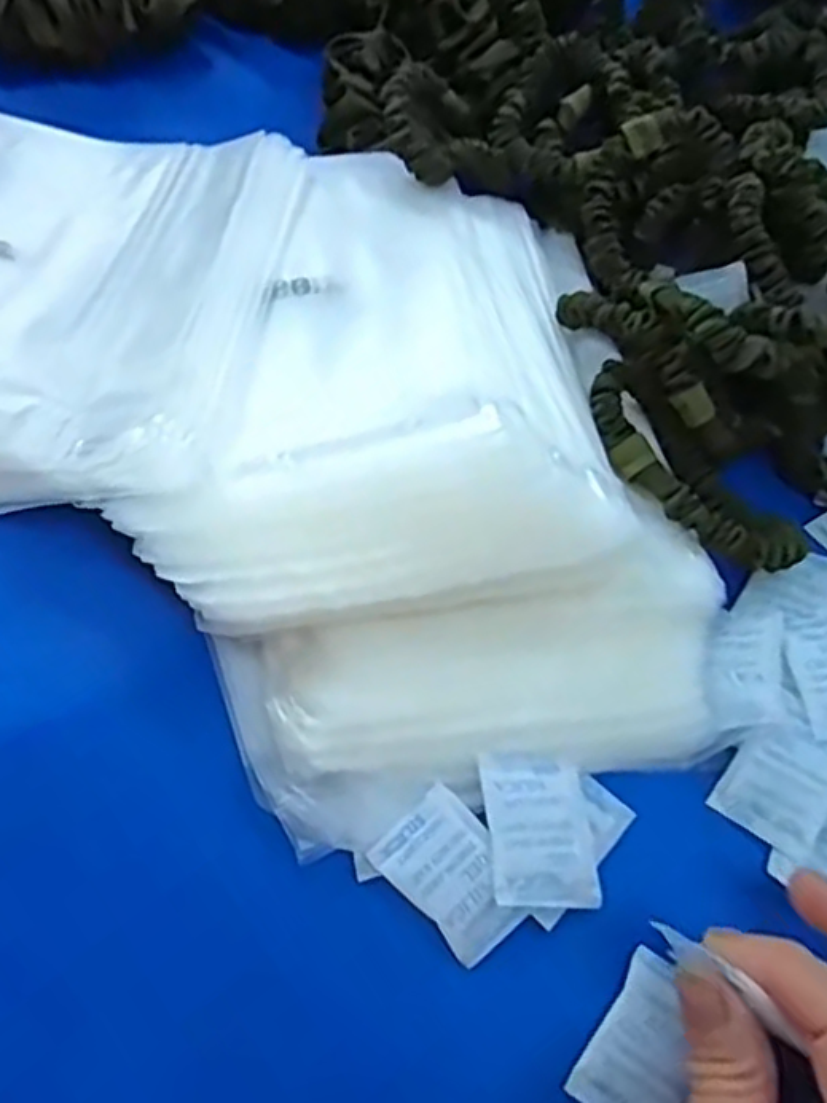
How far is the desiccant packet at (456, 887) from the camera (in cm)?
29.2
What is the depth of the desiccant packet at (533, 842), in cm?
29.5
